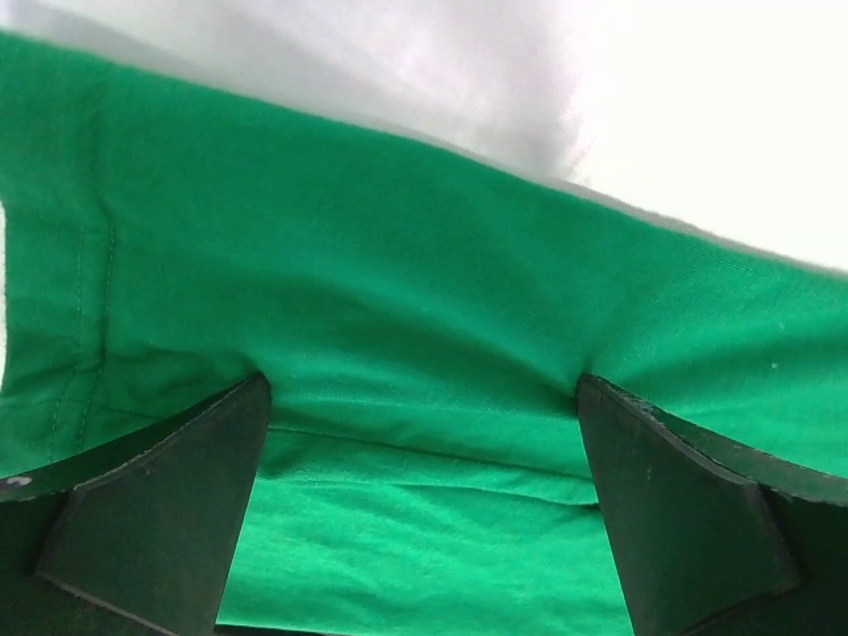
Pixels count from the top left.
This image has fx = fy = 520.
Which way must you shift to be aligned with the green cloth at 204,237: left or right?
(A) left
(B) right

A

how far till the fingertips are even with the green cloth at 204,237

1.0 centimeters

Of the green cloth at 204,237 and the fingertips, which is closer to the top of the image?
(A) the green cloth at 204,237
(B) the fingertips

A

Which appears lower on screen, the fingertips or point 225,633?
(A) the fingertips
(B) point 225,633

B

